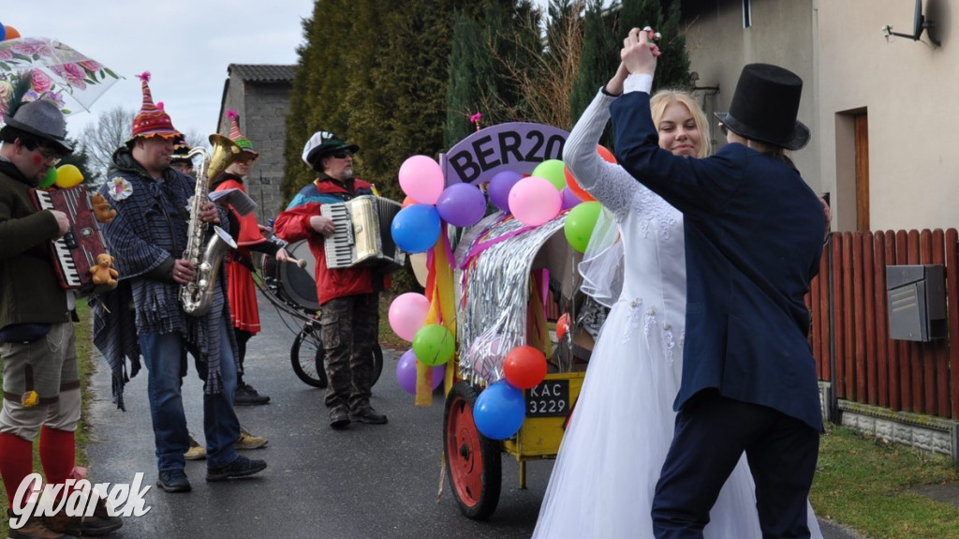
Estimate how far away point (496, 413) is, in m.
5.059
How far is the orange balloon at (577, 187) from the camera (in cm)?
523.0
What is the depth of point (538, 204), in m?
5.309
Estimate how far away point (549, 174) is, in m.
5.441
